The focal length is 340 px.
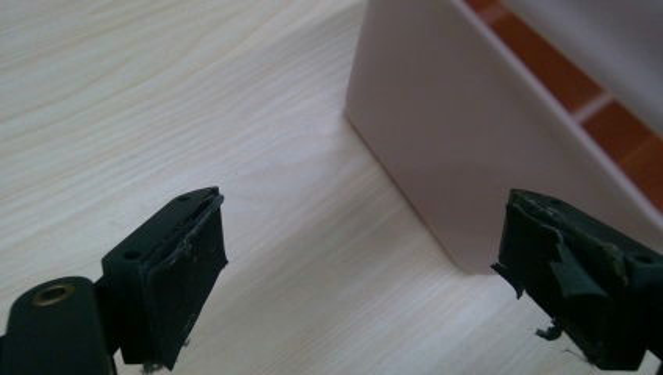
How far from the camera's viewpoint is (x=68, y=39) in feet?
0.75

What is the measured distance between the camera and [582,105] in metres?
0.25

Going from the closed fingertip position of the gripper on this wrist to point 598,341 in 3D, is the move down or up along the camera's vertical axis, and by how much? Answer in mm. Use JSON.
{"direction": "down", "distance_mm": 23}

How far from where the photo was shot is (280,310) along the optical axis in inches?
7.44

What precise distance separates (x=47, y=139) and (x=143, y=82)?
6.6 cm

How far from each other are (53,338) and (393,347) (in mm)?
170

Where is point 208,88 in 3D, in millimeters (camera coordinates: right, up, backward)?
(-83, 67, -228)

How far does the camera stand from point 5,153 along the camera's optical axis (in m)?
0.20

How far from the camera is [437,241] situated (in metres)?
0.21

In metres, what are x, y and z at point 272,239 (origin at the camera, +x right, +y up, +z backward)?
(-0.035, -0.031, -0.201)

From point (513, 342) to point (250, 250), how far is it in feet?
0.53

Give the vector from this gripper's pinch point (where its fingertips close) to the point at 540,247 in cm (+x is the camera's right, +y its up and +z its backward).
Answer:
(4.0, -0.7, 3.3)

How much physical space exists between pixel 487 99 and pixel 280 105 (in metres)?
0.14

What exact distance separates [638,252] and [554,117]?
0.05 metres

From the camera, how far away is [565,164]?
0.357ft

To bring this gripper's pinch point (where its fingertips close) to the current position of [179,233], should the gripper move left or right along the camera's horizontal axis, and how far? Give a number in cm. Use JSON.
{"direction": "left", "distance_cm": 4.3}

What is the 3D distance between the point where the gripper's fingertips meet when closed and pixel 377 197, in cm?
10.4

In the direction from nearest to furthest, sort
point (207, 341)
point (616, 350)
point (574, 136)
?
point (616, 350)
point (574, 136)
point (207, 341)

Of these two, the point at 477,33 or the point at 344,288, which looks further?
the point at 344,288

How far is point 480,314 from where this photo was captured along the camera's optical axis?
0.655ft

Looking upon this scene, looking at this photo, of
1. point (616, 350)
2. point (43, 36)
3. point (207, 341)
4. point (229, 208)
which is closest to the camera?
point (616, 350)

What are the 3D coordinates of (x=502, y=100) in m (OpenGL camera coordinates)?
(0.059, 0.030, -0.117)

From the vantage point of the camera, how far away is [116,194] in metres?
0.20

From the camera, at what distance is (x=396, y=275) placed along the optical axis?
7.93 inches

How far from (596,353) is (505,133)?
78mm

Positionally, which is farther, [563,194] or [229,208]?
[229,208]
